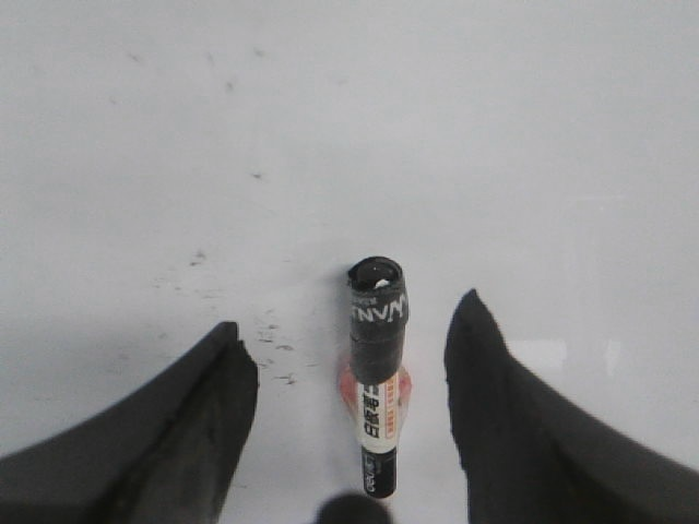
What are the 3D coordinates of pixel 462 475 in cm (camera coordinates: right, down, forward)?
(5.3, 11.2, 25.5)

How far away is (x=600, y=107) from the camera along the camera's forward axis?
0.169 metres

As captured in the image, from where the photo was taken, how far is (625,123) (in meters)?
0.172

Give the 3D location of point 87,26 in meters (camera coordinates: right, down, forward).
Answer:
(-0.077, -0.062, 0.157)

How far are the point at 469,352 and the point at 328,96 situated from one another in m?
0.094

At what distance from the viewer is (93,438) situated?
0.074 metres

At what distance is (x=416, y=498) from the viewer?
0.863 feet

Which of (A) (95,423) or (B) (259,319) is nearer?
(A) (95,423)

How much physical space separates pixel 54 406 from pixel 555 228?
0.218 meters

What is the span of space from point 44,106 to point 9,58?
16 millimetres

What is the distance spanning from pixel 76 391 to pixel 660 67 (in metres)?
0.248

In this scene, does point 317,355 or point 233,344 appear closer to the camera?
point 233,344

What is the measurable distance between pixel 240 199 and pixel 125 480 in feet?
0.422

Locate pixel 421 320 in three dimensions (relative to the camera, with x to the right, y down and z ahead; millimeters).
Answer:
(28, 33, 211)

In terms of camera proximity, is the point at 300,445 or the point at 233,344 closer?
the point at 233,344

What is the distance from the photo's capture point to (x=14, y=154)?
177 mm

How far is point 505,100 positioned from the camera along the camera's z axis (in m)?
0.168

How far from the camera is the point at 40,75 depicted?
16.4 cm

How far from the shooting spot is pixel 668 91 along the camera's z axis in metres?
0.167

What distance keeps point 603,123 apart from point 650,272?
0.064 m

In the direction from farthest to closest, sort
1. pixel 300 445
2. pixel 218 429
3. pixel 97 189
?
pixel 300 445 → pixel 97 189 → pixel 218 429

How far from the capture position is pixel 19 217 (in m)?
0.188

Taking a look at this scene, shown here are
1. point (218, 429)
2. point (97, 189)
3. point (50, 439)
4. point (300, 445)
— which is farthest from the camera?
point (300, 445)
